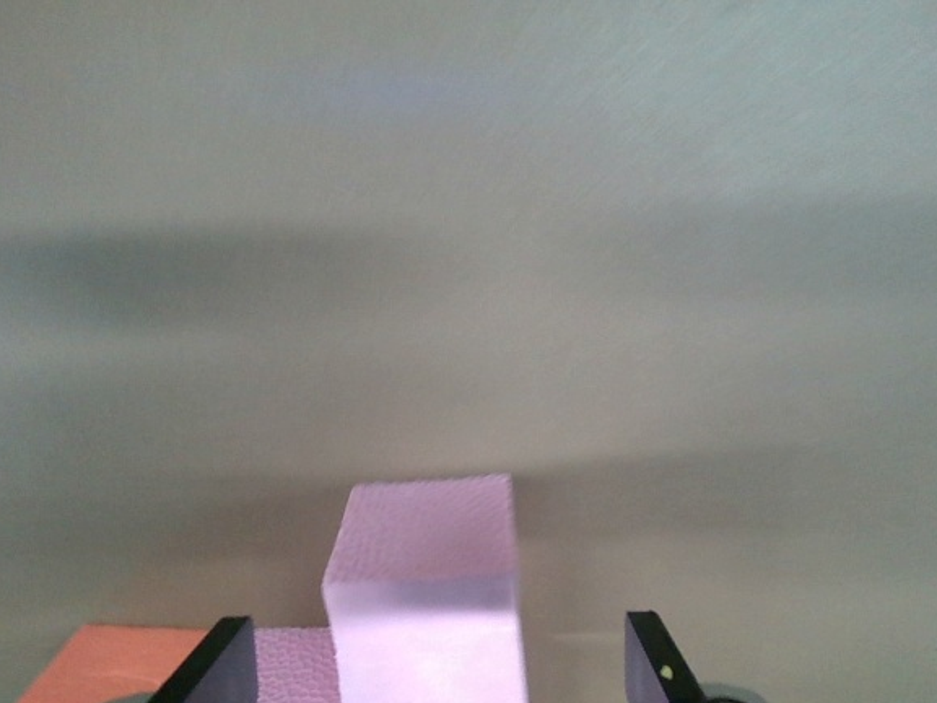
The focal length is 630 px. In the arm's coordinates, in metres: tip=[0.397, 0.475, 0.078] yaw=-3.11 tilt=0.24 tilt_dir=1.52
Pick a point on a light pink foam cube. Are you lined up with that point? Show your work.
Light pink foam cube: at (428, 627)
Spot straight below the gripper: (449, 551)
Error right in the image ≈ -0.007 m
Error up in the image ≈ -0.019 m
Image right, in the arm's axes = (cos(yaw), sin(yaw)) = (cos(-3.11), sin(-3.11)) = (-1.000, -0.032)
Image up, in the arm's axes = (-sin(yaw), cos(yaw)) = (0.032, -1.000)
Move = error right × image right + error up × image up = -0.007 × (-1.000, -0.032) + (-0.019) × (0.032, -1.000) = (0.006, 0.019) m
Target = tip + move = (0.397, 0.475) + (0.006, 0.019) = (0.403, 0.494) m
Length of the move = √(0.006² + 0.019²) = 0.01992 m
Lined up (within 0.02 m)? 0.01992 < 0.02, so yes
